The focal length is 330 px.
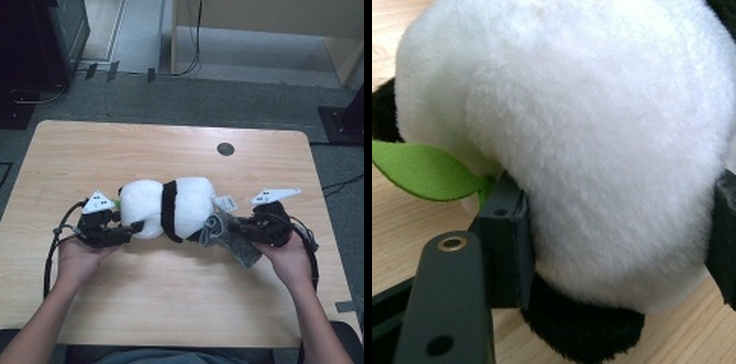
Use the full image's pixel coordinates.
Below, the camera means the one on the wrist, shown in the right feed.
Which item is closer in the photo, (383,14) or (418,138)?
(418,138)

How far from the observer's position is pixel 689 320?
0.152m

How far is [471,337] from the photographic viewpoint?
0.050 meters

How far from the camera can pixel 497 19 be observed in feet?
0.342

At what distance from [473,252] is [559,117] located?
0.038 metres

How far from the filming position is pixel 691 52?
9.7cm

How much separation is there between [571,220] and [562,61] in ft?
0.145

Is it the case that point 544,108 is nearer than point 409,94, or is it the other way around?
point 544,108

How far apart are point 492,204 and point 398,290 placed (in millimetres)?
27

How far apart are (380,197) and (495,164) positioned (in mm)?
96

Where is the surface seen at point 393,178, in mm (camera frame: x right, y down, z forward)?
(-47, -1, 102)

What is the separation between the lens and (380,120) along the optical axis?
13.6 cm

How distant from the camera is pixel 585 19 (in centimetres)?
9.9

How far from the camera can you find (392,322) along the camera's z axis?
0.070 meters

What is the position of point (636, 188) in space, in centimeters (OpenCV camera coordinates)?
(2.1, 0.2, 8.1)

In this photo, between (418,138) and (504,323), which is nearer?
(418,138)

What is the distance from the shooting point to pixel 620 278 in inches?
3.40
